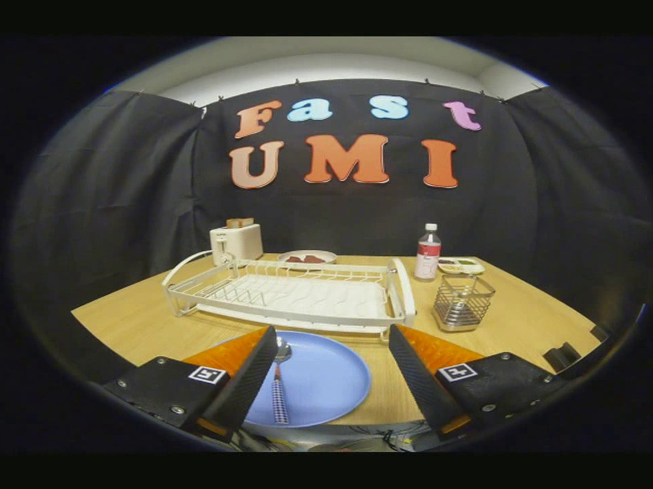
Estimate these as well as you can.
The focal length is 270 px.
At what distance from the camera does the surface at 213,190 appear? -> ~993 mm.
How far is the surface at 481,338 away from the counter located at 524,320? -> ~144 mm.
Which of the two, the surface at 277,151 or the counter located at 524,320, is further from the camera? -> The surface at 277,151.
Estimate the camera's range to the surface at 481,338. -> ~315 mm.
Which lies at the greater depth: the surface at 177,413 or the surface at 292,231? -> The surface at 292,231.
